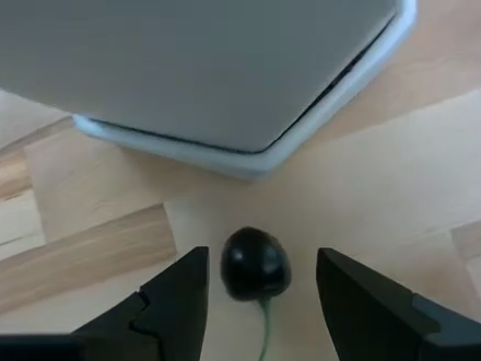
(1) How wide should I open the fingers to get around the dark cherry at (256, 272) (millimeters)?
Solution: approx. 24 mm
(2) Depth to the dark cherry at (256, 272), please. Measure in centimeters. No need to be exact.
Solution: approx. 12 cm
